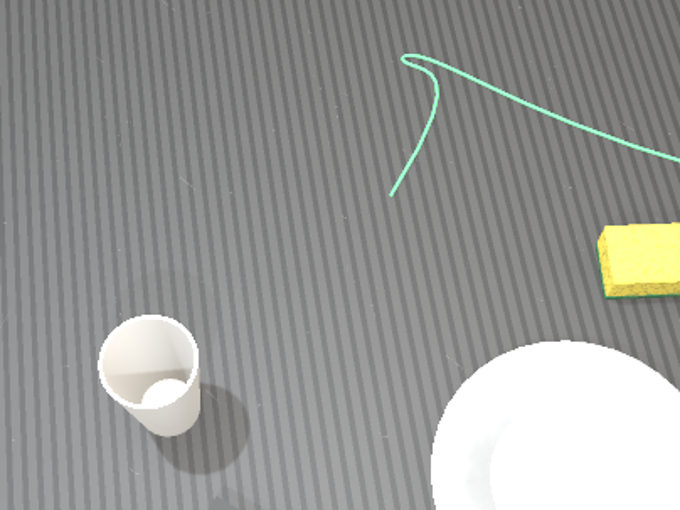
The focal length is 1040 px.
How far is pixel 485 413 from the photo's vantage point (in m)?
0.861

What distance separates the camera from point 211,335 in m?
0.901

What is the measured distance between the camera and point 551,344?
88.1 cm

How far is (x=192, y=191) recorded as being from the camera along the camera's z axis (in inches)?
37.96

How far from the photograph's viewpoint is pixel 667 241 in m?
0.904

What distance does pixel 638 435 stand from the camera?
0.861 metres

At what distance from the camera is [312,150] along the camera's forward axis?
984 mm

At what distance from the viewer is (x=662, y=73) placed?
40.38 inches

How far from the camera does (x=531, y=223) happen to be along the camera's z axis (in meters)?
0.952
